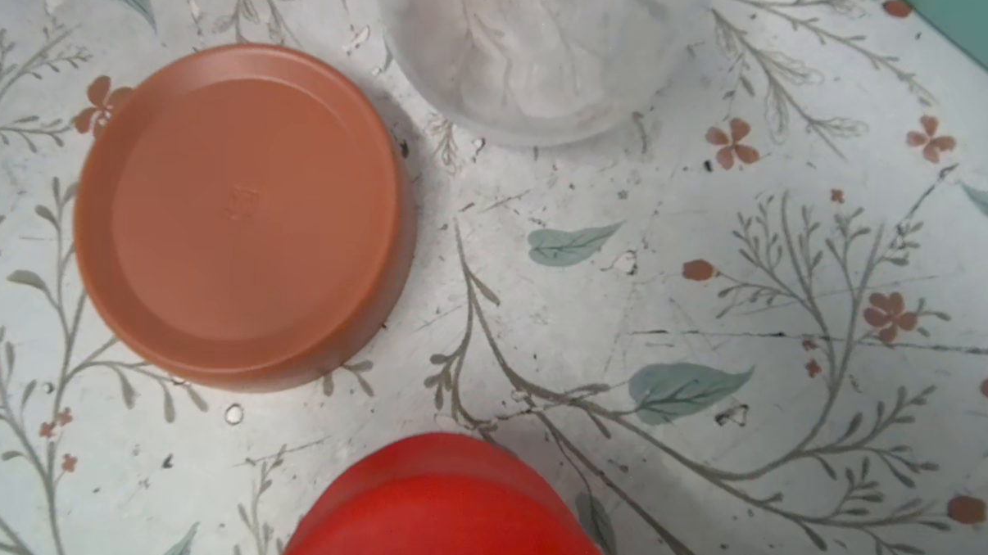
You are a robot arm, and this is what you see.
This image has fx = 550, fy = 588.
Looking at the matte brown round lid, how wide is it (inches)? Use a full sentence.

Measured across, the matte brown round lid comes to 3.2 in.

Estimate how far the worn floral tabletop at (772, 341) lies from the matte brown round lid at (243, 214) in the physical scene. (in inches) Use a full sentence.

As the crow flies, the matte brown round lid to the worn floral tabletop is 5.5 in.

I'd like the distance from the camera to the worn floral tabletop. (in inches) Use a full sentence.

From the lens, the worn floral tabletop is about 5.7 in away.

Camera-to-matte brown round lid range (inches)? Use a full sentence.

The matte brown round lid sits 5.3 in from the camera.

